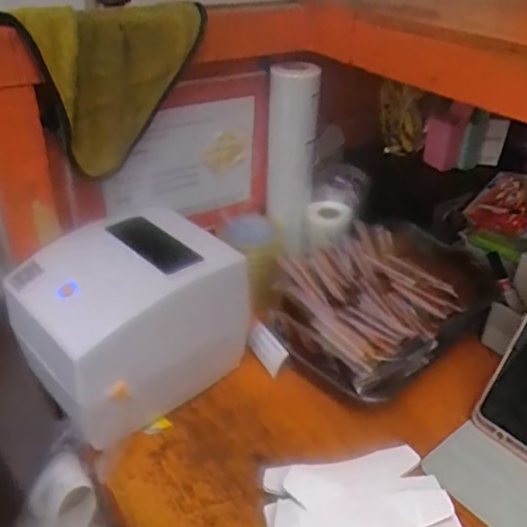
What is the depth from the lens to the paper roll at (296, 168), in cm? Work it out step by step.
Edge pixels: (297, 61), (289, 250)
True span across the line of sight ≈ 26.2 cm
Apparent span = √((297 − 289)² + (250 − 61)²) = 189 px
Focal length ≈ 560 px
Depth = focal length × true span ÷ apparent span = 560 × 26.2 ÷ 189 = 77.6 cm
